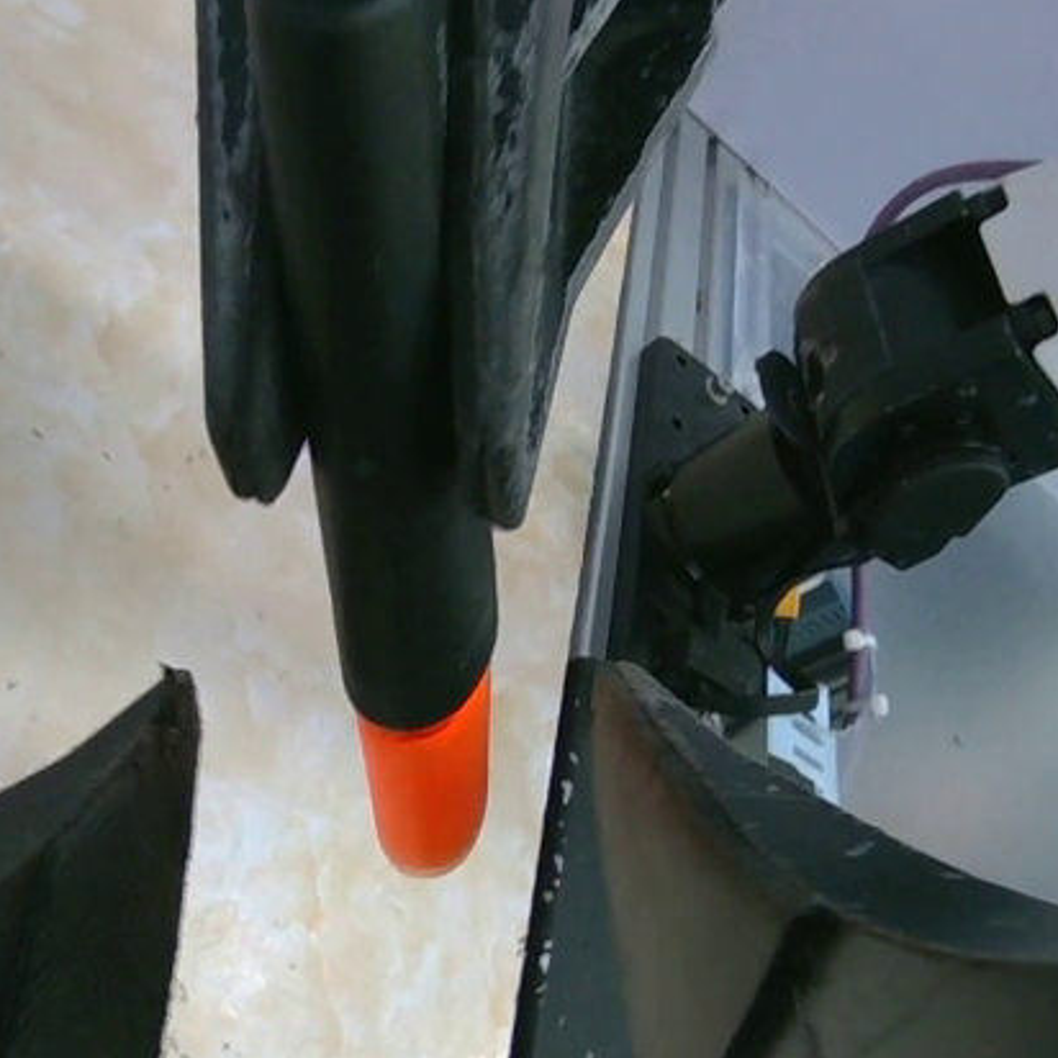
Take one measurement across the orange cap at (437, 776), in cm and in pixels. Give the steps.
Real size ≈ 1.4 cm
Edges: (371, 788), (485, 769)
Size in the image = sqrt((485 - 371)^2 + (788 - 769)^2) = 116 px
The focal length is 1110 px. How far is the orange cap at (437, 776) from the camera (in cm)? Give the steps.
Depth = focal length * real size / size in the image = 1110 * 1.4 / 116 = 13.4 cm
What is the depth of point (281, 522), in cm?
32.2
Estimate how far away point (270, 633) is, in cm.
30.2
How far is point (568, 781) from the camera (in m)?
0.34
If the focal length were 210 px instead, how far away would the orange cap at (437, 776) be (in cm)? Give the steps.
Depth = focal length * real size / size in the image = 210 * 1.4 / 116 = 2.5 cm
